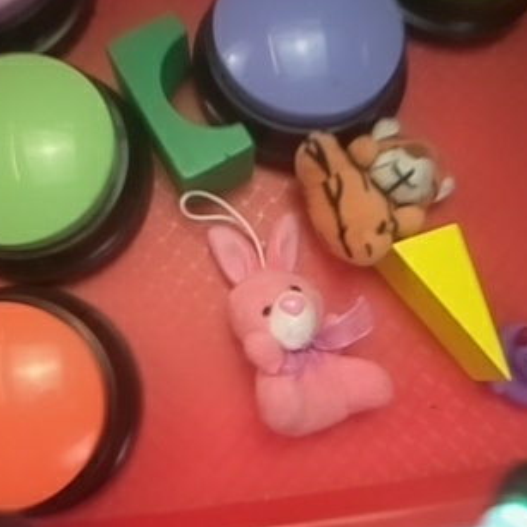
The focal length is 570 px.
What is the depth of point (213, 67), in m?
0.202
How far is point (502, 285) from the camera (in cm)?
23.5
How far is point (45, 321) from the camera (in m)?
0.192
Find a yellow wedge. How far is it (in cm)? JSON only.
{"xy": [448, 294], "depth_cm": 20.2}
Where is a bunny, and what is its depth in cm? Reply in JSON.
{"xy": [299, 340], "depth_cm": 19.3}
